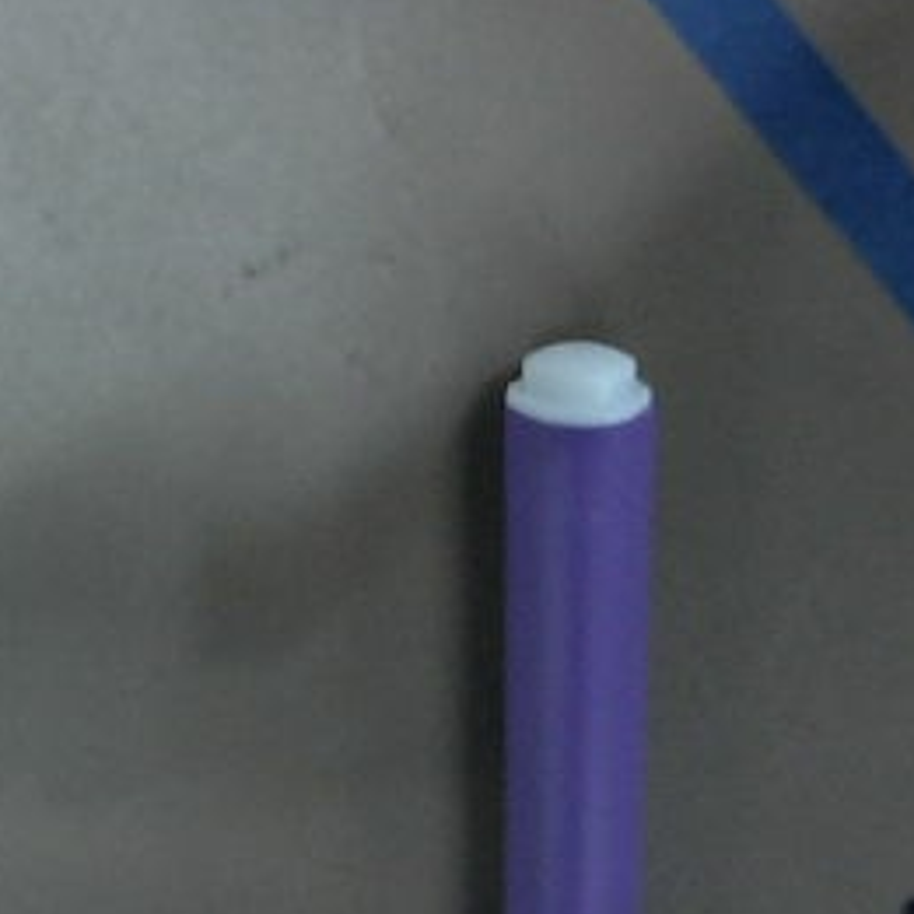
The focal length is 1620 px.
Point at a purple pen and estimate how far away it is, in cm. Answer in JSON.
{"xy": [579, 407], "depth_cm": 17.4}
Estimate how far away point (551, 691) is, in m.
0.186
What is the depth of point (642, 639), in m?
0.186
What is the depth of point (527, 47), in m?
0.175
